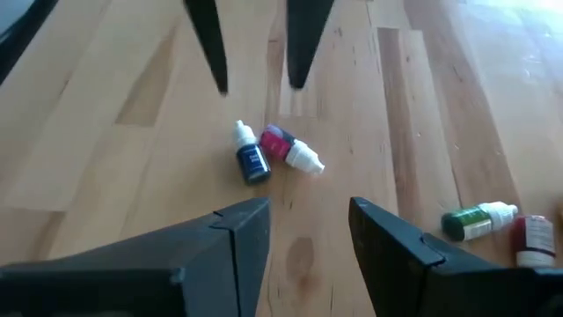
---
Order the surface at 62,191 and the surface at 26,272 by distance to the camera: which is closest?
surface at 26,272
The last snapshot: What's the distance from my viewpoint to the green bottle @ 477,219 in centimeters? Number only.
17.2
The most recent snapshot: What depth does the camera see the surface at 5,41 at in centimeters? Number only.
25.1
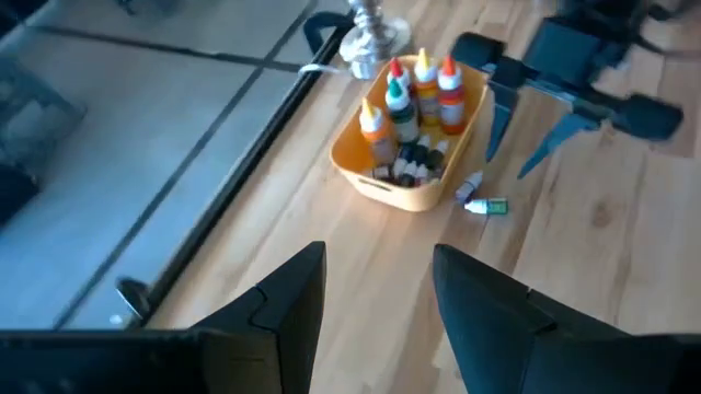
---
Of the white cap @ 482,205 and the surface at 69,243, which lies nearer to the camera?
white cap @ 482,205
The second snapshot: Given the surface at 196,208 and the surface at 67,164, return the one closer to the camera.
surface at 196,208
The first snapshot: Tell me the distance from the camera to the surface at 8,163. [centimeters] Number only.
19.9
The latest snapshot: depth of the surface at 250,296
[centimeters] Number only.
7.1
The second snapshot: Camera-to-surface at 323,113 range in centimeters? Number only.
60.8
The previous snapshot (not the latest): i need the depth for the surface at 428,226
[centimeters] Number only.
18.7
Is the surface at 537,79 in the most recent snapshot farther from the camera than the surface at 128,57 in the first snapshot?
Yes
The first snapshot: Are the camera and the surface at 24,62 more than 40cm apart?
No
